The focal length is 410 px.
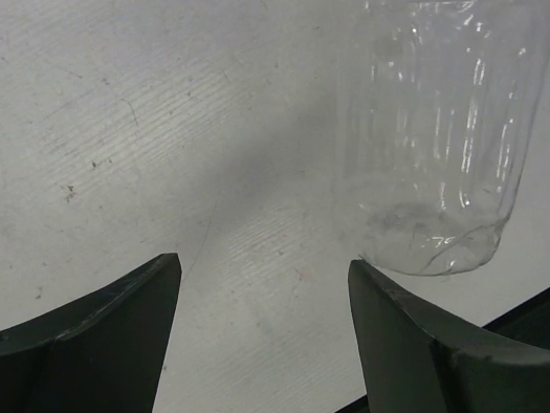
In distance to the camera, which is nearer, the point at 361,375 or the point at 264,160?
the point at 264,160

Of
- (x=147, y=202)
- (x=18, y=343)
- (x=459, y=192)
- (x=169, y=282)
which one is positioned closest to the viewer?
(x=18, y=343)

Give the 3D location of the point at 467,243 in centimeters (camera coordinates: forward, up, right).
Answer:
(32.8, -3.0, 15.5)

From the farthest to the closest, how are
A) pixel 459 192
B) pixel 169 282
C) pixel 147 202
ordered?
1. pixel 459 192
2. pixel 147 202
3. pixel 169 282

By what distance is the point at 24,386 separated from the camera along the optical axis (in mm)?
60

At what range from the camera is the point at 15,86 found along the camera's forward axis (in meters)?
0.271

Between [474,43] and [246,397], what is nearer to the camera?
[474,43]

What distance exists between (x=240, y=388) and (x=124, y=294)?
10.27 inches

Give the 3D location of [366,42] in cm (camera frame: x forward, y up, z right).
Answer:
(29.1, 11.5, 6.4)

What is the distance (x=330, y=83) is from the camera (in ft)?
0.963

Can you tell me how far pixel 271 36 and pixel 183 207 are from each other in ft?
0.437

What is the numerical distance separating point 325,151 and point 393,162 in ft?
0.174

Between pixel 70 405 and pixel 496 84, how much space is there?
1.094 ft

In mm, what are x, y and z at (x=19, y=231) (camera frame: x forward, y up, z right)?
(288, -17, -180)

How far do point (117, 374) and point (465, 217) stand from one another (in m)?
0.298

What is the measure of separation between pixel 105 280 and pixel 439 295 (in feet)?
0.862

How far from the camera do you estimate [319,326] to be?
0.327 meters

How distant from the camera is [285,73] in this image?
289mm

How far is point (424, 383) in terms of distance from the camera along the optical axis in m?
0.076

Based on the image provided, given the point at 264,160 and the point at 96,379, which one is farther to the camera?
the point at 264,160

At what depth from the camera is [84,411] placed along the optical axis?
0.078m

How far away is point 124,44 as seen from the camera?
274mm

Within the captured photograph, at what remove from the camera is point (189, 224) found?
0.301 m
